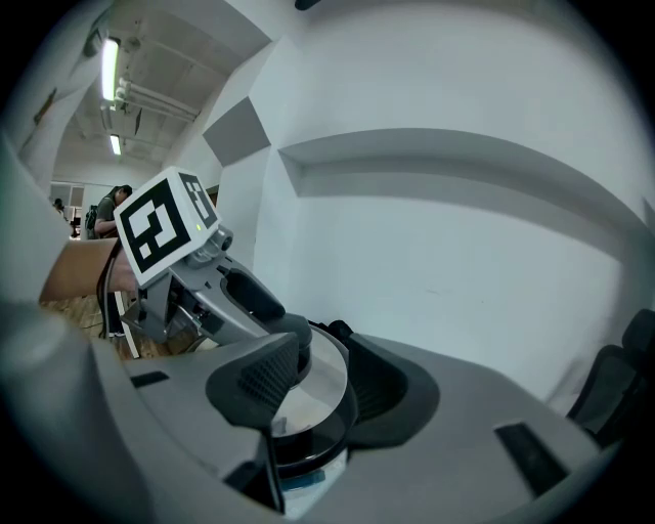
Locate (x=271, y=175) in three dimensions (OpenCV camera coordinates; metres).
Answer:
(-0.205, -0.309, 0.511)

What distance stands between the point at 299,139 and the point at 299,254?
442 mm

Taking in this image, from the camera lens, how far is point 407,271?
46.5 cm

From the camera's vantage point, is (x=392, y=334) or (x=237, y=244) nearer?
(x=392, y=334)

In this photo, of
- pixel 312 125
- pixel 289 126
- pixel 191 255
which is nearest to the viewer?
pixel 191 255

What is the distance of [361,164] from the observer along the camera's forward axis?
51.8cm

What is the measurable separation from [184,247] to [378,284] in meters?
0.513

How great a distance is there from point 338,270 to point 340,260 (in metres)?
0.039

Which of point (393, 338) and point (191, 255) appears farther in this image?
point (393, 338)

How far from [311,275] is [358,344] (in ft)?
1.785

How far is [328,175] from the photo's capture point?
584 mm

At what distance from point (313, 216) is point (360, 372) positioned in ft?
1.953

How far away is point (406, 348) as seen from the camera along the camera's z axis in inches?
3.01

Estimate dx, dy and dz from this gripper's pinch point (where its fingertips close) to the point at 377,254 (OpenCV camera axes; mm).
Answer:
(176, -70, 404)

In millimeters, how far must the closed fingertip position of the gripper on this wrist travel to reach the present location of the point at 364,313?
469

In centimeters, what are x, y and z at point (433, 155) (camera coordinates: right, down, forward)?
(34.2, -33.6, 38.3)

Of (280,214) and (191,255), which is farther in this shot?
(280,214)

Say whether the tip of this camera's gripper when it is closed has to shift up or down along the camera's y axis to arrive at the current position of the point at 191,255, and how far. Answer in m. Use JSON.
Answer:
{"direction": "up", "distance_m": 0.056}

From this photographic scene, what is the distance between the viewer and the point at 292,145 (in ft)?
1.542

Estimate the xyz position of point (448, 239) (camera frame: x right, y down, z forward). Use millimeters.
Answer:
(376, -60, 404)

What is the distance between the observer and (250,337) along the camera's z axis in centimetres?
11.4

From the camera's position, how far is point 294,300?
2.199 ft

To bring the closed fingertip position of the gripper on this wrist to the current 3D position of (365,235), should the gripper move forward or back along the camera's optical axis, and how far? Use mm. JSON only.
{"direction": "forward", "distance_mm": 419}

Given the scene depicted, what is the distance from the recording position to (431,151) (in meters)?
0.370

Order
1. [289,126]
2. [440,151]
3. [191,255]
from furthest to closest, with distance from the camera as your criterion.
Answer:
[289,126], [440,151], [191,255]

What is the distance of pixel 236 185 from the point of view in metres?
0.574

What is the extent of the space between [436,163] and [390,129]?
21.0 cm
